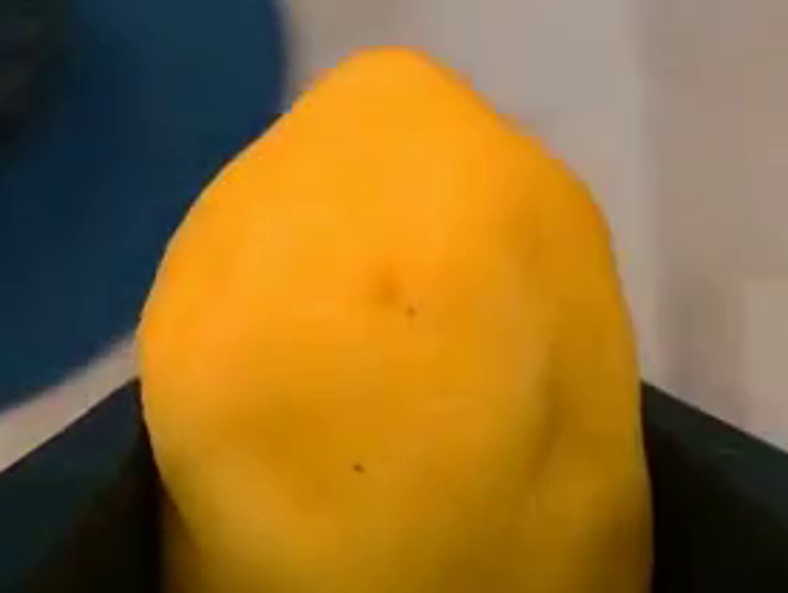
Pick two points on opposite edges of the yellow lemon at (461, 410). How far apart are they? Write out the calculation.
True size ≈ 4.8 cm
Opposite edges: (151, 440), (639, 394)
Size in pixels = √((639 − 151)² + (440 − 394)²) = 490 px
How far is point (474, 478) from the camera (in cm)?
7.9
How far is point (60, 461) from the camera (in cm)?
8.2
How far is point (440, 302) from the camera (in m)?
0.081
